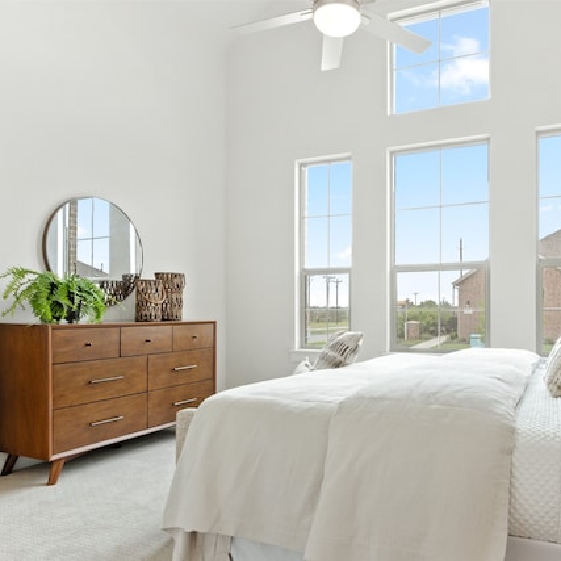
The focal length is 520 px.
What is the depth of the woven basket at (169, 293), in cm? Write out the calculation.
Endpoints: (170, 272), (170, 321)
True span ≈ 38.4 cm
Span in the image = 321 - 272 = 49 px
Depth = focal length × true span / span in the image = 520 × 38.4 / 49 = 407.5 cm
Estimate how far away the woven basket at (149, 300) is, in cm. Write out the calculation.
Endpoints: (149, 279), (149, 321)
True span ≈ 32.0 cm
Span in the image = 321 - 279 = 42 px
Depth = focal length × true span / span in the image = 520 × 32.0 / 42 = 396.2 cm
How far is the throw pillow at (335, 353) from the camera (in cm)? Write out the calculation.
Endpoints: (314, 368), (362, 333)
True span ≈ 32.1 cm
Span in the image = √((362 - 314)² + (368 - 333)²) = 59 px
Depth = focal length × true span / span in the image = 520 × 32.1 / 59 = 282.9 cm
